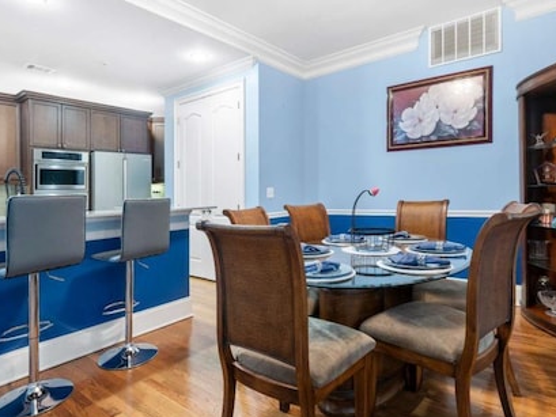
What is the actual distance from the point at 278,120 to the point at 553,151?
8.47 feet

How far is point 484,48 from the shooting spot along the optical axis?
10.4 feet

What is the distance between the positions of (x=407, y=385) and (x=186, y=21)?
124 inches

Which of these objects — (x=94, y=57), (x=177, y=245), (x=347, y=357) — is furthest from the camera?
(x=94, y=57)

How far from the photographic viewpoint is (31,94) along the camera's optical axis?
4.10 metres

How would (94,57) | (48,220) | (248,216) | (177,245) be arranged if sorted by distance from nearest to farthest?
(48,220) < (248,216) < (177,245) < (94,57)

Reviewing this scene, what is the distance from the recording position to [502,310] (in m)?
1.58

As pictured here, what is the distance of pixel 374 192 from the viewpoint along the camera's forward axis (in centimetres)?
217

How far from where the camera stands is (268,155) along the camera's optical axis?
392cm

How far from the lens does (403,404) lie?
1867 mm

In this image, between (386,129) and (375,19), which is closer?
(375,19)

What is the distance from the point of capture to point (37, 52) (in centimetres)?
347

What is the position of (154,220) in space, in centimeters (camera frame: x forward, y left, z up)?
(237, 85, -7)

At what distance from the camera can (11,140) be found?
426cm

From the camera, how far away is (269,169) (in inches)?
155

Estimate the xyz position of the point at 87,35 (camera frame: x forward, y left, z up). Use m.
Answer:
(3.08, 1.77, 1.61)

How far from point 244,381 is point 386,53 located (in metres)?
3.58

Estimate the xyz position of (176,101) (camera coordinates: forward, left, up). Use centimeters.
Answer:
(469, 142, 150)

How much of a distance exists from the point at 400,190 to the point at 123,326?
293 centimetres

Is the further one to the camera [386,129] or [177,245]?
[386,129]

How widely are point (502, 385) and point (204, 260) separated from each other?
3312 millimetres

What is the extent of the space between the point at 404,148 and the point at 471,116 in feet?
2.22
